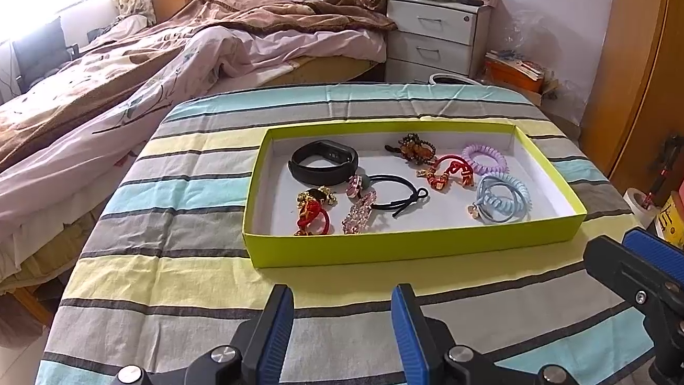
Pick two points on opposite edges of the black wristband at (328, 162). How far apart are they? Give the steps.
Real size ≈ 6.5 cm
Edges: (288, 164), (357, 161)
Size in pixels = √((357 − 288)² + (164 − 161)²) = 69 px
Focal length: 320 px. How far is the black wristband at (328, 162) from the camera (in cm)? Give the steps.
Distance from the camera = focal length × real size ÷ size in pixels = 320 × 6.5 ÷ 69 = 30.1 cm
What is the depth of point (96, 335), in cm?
16.9
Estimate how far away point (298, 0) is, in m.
1.436
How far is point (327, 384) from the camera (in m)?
0.166
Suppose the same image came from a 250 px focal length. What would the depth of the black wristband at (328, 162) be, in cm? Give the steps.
Distance from the camera = focal length × real size ÷ size in pixels = 250 × 6.5 ÷ 69 = 23.6 cm
